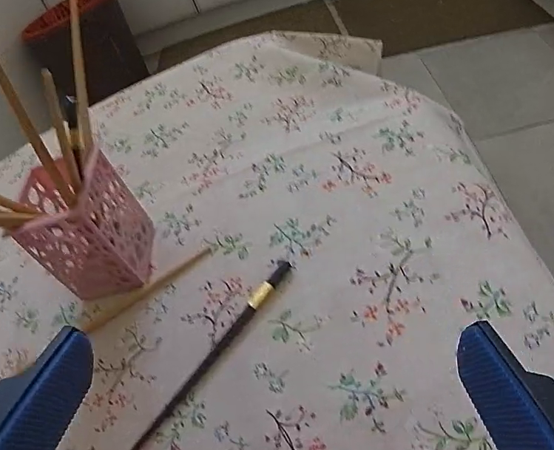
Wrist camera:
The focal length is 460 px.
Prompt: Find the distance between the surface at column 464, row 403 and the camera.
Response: approximately 9.0 in

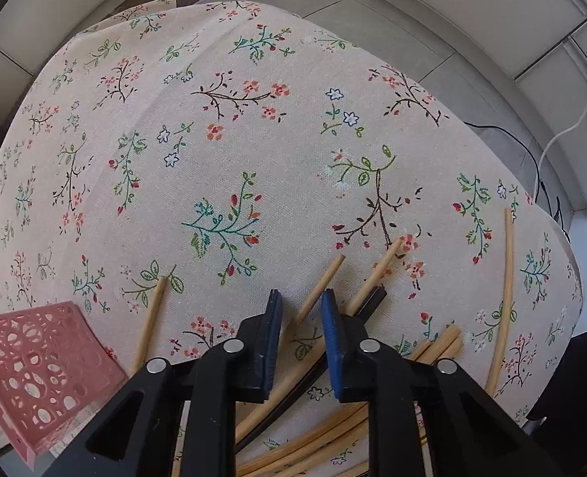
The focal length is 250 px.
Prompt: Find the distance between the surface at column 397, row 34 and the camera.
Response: approximately 16.1 in

